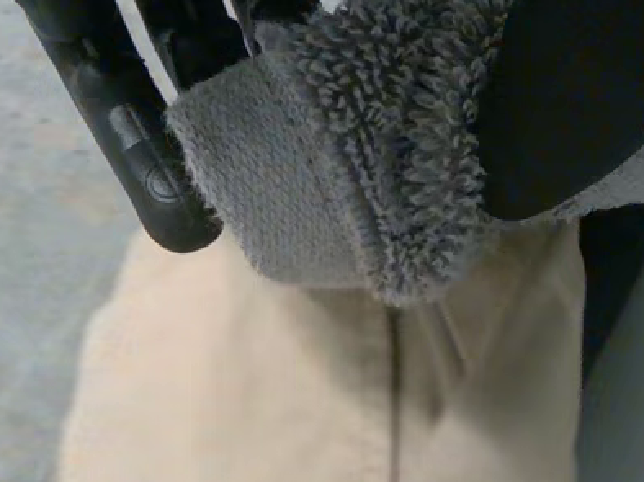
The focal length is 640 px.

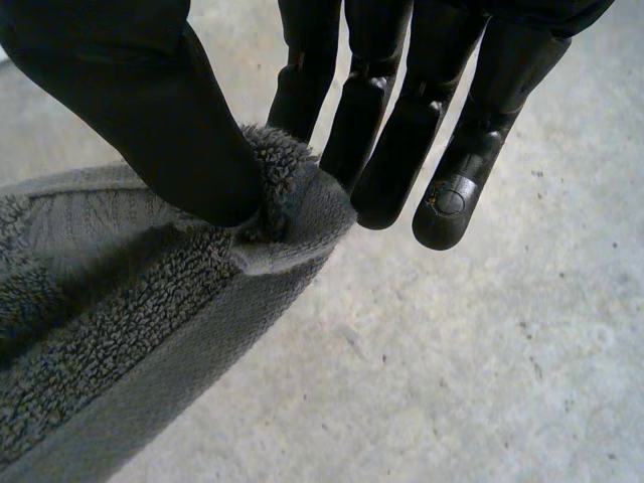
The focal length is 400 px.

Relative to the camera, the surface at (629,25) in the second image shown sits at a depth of 0.93 meters.
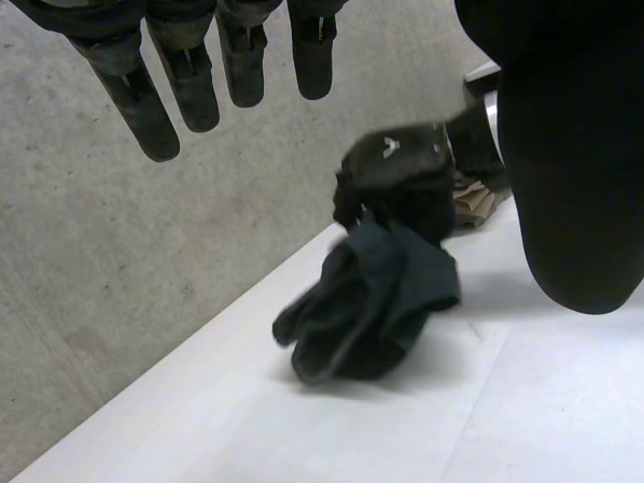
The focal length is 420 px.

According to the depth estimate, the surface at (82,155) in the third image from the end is 0.49 meters from the camera.
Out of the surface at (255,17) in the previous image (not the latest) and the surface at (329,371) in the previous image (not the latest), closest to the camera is the surface at (329,371) in the previous image (not the latest).
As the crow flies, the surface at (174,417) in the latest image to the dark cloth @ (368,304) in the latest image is 0.30 meters.
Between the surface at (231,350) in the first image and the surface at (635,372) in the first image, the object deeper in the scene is the surface at (231,350) in the first image.
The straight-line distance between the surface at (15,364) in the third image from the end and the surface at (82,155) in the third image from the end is 0.17 meters.
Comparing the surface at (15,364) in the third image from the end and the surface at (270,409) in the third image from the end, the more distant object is the surface at (15,364) in the third image from the end.
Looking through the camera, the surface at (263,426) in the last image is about 0.43 meters away.
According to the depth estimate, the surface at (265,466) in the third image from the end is 0.16 meters from the camera.
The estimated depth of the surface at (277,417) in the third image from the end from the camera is 0.17 meters.
